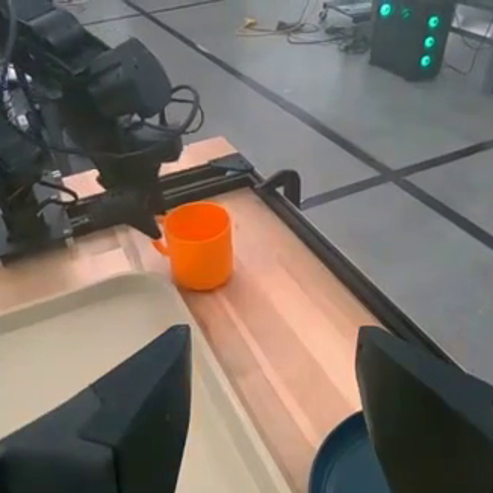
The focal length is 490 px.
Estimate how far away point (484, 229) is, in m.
2.20
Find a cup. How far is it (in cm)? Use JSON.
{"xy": [197, 247], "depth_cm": 60.7}
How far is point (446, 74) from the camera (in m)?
3.53
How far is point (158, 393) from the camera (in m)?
0.07
